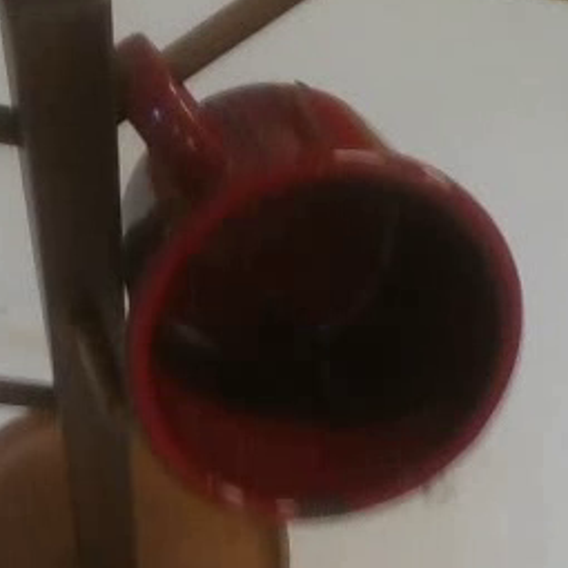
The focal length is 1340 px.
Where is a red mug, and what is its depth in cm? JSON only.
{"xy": [326, 333], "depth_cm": 41.0}
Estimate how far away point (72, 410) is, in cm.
43.5
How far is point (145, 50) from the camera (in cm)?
33.0
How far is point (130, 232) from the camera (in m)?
0.366
